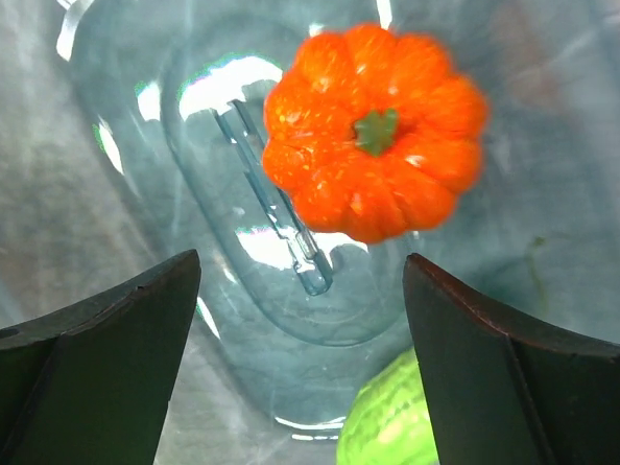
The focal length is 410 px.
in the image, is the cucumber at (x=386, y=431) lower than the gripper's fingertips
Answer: yes
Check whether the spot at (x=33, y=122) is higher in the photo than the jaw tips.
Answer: yes
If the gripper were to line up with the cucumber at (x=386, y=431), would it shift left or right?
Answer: right
